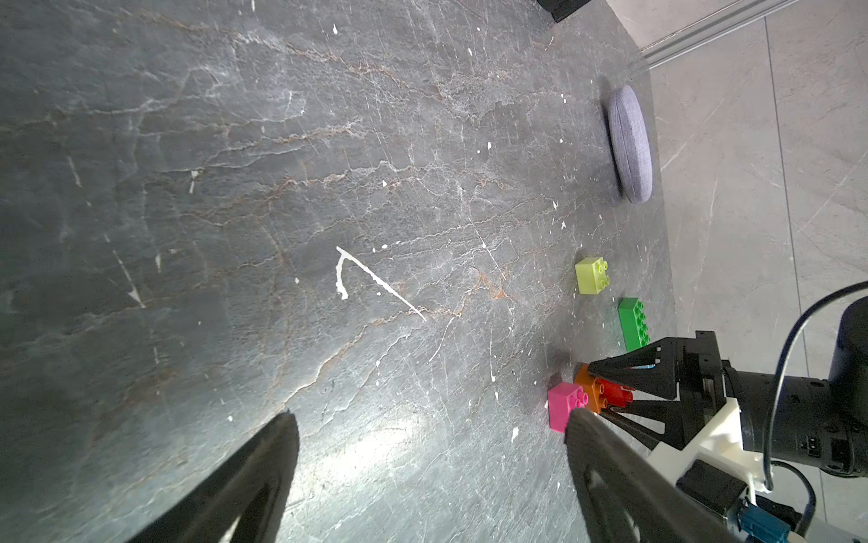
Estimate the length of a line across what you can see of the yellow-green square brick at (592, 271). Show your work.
Real size ≈ 3.8 cm
Edges: (590, 257), (595, 294)
Size in the image = √((595 - 590)² + (294 - 257)²) = 37 px
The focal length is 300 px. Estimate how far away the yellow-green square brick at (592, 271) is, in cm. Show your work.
Depth = focal length · real size / size in the image = 300 · 3.8 / 37 = 30.8 cm
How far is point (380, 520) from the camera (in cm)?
15.9
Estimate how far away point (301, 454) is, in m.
0.135
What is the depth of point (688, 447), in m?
0.207
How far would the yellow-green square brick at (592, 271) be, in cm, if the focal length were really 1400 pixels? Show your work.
Depth = focal length · real size / size in the image = 1400 · 3.8 / 37 = 143.8 cm
